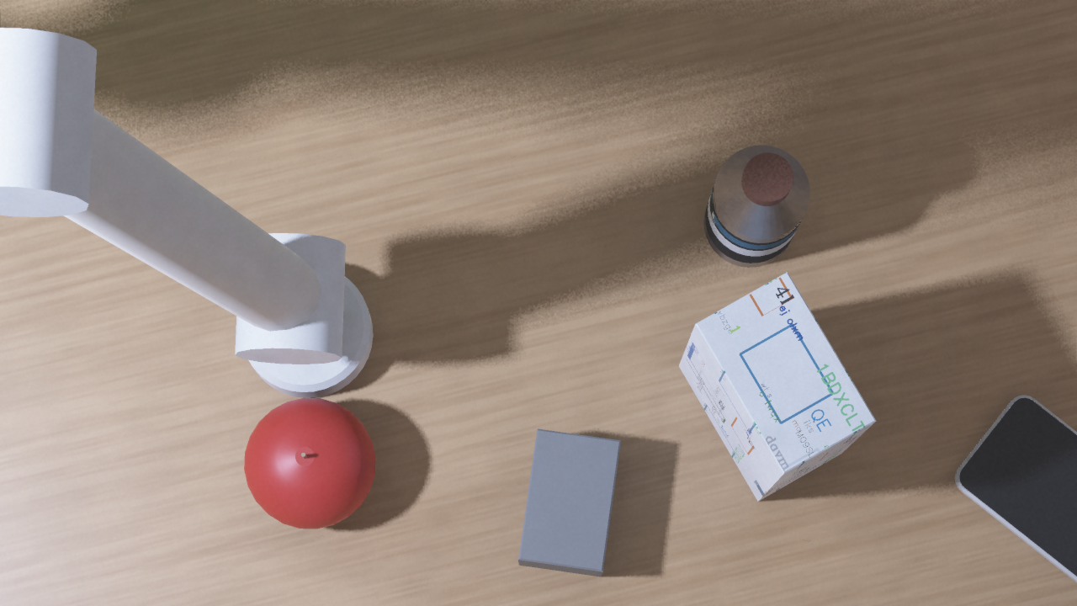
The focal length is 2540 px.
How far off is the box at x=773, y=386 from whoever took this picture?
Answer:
1.46 m
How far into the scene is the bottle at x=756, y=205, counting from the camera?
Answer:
1.53 m
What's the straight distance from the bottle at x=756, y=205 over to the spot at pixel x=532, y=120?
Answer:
0.20 m
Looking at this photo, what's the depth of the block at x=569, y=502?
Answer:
1.57 m
